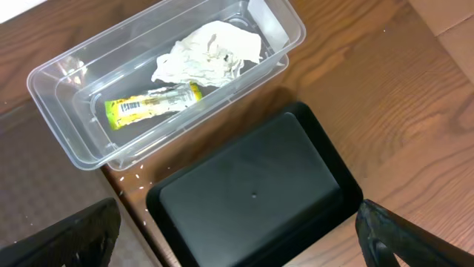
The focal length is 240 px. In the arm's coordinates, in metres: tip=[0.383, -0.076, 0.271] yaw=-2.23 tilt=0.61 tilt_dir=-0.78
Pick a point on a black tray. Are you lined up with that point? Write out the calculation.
Black tray: pixel (247, 206)
Where the gripper would land, going straight down: (220, 186)
Offset right in the image ≈ 0.042 m
Offset up in the image ≈ -0.030 m
Image right, in the arm's axes = (cos(yaw), sin(yaw)) = (cos(-2.23), sin(-2.23)) = (-0.612, -0.790)
Image up, in the arm's axes = (-sin(yaw), cos(yaw)) = (0.790, -0.612)
Move = offset right × image right + offset up × image up = 0.042 × (-0.612, -0.790) + (-0.030) × (0.790, -0.612) = (-0.049, -0.015) m
Target = tip + move = (0.383, -0.076) + (-0.049, -0.015) = (0.334, -0.091) m
Length of the move = √((-0.049)² + (-0.015)²) = 0.051 m
Lined up (within 0.02 m)? 0.051 ≥ 0.02, so no
